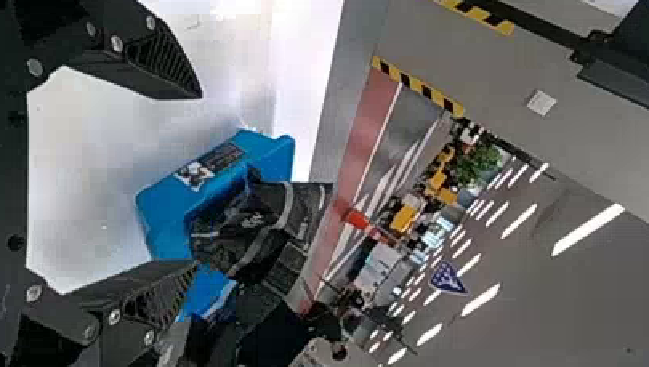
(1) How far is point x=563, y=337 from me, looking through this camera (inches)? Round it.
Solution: 141 in.
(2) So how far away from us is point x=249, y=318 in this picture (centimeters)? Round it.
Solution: 31 cm.
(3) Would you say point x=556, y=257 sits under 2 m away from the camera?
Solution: No.
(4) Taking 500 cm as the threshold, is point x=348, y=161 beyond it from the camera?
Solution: No.
